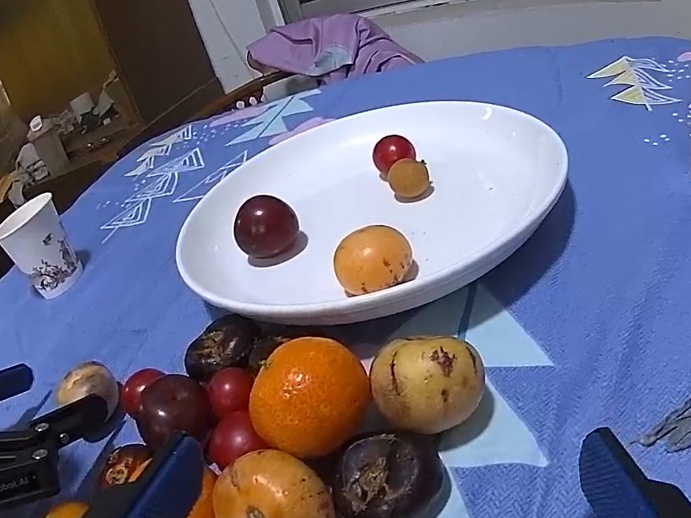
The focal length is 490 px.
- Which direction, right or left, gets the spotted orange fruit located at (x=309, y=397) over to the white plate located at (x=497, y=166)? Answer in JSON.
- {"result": "right"}
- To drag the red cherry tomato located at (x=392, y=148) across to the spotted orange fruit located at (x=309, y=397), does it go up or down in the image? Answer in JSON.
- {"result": "down"}
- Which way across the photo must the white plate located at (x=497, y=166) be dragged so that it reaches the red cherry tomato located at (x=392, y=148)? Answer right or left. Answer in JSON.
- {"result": "left"}
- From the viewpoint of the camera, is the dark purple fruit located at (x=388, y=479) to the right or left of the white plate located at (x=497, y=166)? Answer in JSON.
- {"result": "left"}
